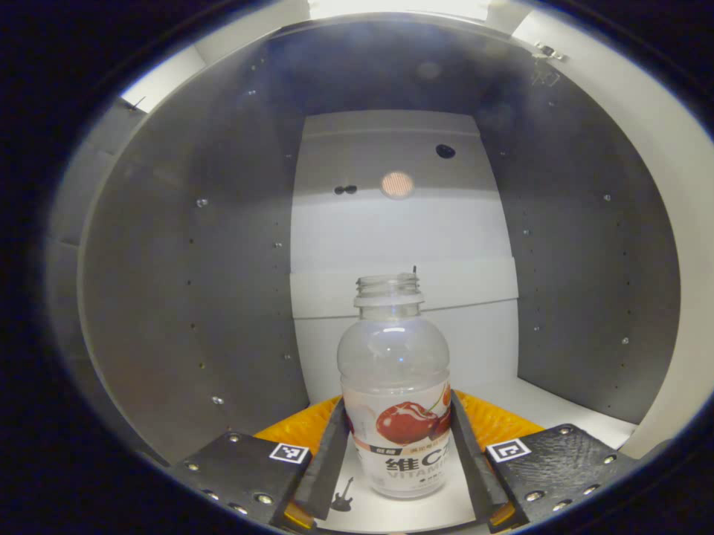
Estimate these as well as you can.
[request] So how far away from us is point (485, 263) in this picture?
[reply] ~14 in
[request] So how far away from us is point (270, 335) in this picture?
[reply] ~10 in
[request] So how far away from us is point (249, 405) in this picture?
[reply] ~7 in
